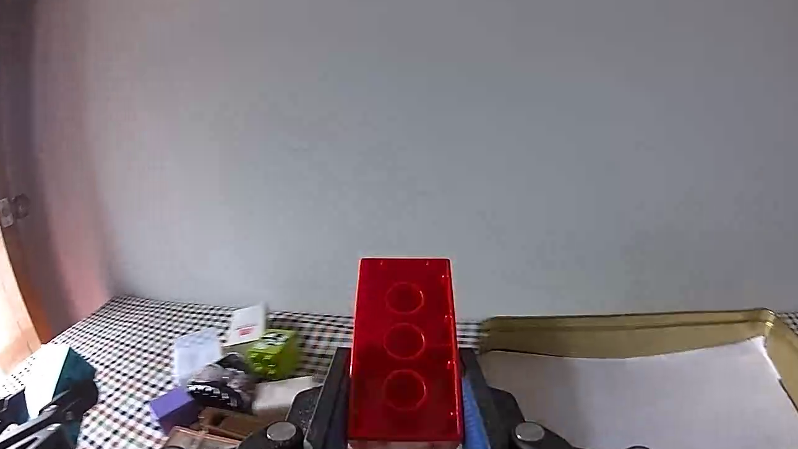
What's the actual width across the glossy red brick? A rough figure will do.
Around 3 centimetres.
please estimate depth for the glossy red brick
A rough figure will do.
Around 11 centimetres.
